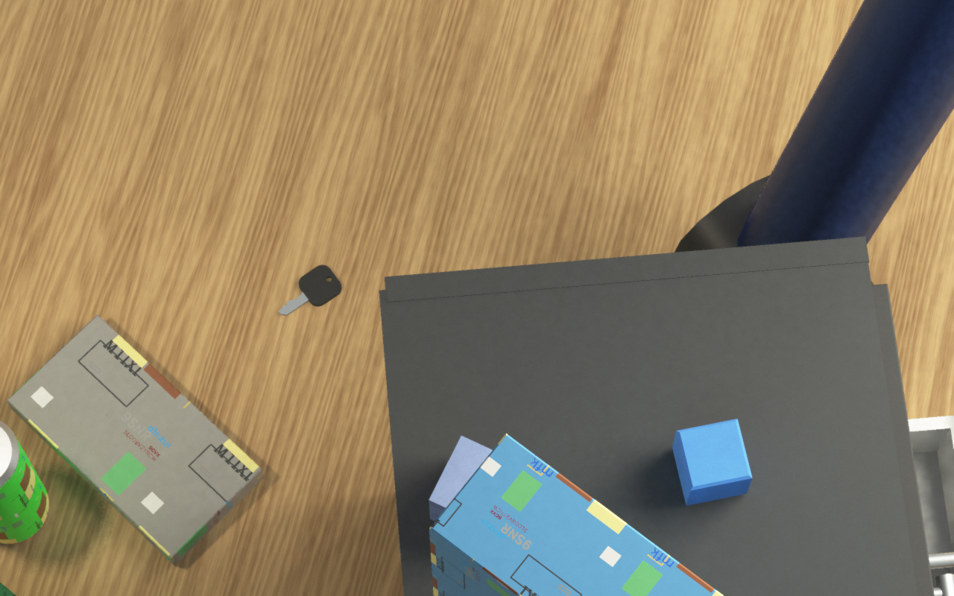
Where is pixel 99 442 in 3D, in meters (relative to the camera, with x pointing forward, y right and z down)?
(1.809, -0.258, 0.099)

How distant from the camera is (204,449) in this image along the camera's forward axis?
1.807 meters

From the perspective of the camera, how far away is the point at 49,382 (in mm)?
1824

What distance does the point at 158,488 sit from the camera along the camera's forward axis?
70.80 inches

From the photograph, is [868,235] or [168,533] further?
[168,533]

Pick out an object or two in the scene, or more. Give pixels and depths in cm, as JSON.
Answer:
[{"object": "key", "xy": [314, 289], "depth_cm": 186.6}, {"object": "cube", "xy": [712, 462], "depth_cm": 134.7}]

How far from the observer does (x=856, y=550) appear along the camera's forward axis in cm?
136.5

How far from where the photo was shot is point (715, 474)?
1345mm

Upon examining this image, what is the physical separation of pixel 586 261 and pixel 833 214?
0.744ft

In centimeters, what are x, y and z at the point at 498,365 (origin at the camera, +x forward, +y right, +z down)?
(139.8, 1.1, 3.6)

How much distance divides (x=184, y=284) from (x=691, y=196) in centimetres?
36.6

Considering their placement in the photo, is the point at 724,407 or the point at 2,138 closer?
the point at 724,407

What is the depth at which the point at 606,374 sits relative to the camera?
4.583 feet

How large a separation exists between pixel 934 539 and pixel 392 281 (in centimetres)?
47.7

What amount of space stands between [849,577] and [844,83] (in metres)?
0.292

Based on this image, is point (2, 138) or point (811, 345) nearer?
point (811, 345)

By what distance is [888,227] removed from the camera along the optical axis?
6.185ft

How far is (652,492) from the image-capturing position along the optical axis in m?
1.375
